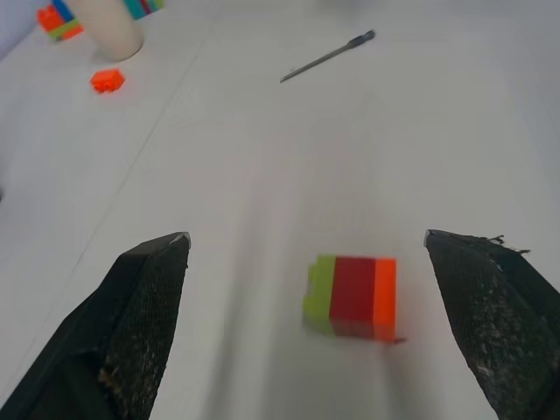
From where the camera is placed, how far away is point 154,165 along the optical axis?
11.94 inches

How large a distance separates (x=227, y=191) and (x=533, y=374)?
0.220 m

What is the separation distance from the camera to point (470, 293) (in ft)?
0.260

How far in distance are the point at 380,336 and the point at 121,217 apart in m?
0.216

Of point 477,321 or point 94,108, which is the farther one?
point 94,108

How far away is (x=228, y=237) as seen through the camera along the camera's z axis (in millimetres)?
233

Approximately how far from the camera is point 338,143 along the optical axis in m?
0.256

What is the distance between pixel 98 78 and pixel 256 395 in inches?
15.80

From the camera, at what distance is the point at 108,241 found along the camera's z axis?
0.265 metres

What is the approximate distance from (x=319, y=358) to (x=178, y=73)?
34.6cm

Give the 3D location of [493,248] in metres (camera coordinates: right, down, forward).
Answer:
(0.048, 0.008, 0.077)

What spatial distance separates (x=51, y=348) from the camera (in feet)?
0.188

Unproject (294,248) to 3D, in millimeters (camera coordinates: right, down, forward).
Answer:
(9, 23, 216)

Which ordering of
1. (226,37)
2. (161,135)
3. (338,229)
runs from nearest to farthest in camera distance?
(338,229) < (161,135) < (226,37)

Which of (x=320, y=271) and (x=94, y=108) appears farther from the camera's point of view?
(x=94, y=108)

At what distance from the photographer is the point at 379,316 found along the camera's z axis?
15.0 centimetres

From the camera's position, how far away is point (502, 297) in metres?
0.068

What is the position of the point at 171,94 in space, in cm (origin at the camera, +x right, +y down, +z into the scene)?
(-11.7, -12.7, 36.9)

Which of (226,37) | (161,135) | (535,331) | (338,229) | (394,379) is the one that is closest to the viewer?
(535,331)

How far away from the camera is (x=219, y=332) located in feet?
0.646

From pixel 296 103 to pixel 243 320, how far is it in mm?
189

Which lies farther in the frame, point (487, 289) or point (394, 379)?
point (394, 379)

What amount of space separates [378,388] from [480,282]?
4.28 inches
